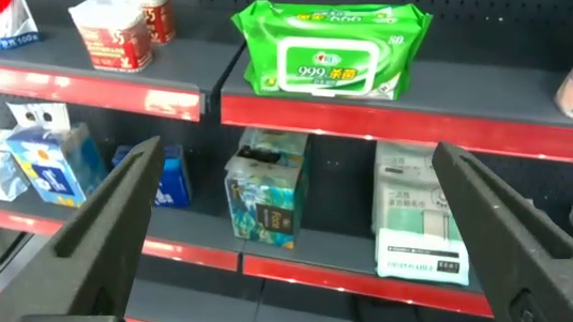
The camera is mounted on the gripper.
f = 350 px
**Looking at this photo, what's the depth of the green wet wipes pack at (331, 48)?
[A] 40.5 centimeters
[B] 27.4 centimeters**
[A] 40.5 centimeters

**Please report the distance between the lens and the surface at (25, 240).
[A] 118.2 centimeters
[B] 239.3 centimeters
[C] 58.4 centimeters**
[A] 118.2 centimeters

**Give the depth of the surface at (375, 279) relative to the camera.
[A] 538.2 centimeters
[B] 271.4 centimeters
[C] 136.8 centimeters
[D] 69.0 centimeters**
[D] 69.0 centimeters

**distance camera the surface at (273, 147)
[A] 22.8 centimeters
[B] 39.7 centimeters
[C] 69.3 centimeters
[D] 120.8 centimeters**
[C] 69.3 centimeters

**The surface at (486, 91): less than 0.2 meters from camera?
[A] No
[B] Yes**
[A] No

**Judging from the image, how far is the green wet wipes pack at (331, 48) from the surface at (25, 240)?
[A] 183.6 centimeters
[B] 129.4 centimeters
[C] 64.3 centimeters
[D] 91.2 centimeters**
[B] 129.4 centimeters

